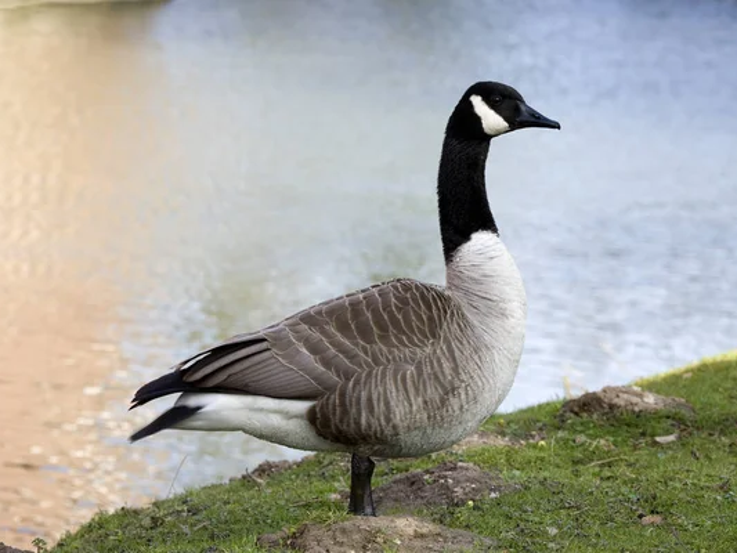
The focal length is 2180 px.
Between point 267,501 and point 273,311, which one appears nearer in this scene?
point 267,501

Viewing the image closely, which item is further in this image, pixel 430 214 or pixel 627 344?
pixel 430 214

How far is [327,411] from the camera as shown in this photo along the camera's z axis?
10423 mm

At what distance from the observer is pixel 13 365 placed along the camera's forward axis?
28970mm

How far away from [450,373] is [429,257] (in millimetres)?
28987

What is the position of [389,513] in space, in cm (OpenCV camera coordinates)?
(12, 138, 1263)

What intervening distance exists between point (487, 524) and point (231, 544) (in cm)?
167

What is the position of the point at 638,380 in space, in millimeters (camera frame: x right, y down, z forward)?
(2859, 1107, 23084)

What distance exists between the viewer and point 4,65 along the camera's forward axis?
2873 inches

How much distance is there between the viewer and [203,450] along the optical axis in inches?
1015

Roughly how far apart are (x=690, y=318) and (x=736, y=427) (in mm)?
17956

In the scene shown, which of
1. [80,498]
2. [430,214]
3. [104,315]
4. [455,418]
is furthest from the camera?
[430,214]

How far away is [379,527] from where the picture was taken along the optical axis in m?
10.1

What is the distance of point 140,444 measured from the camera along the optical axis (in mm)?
25509

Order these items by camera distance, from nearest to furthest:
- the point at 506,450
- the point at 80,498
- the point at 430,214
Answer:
the point at 506,450
the point at 80,498
the point at 430,214

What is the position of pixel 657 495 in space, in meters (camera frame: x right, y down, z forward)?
(1.74, 1.32, 13.11)

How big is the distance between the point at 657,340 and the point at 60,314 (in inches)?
363

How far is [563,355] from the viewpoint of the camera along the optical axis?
30.8 meters

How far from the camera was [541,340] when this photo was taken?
105 feet

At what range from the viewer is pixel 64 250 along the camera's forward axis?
38.4 m

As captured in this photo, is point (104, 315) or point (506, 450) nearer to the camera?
point (506, 450)

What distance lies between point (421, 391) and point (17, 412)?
1664cm

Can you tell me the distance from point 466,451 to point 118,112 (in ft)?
146
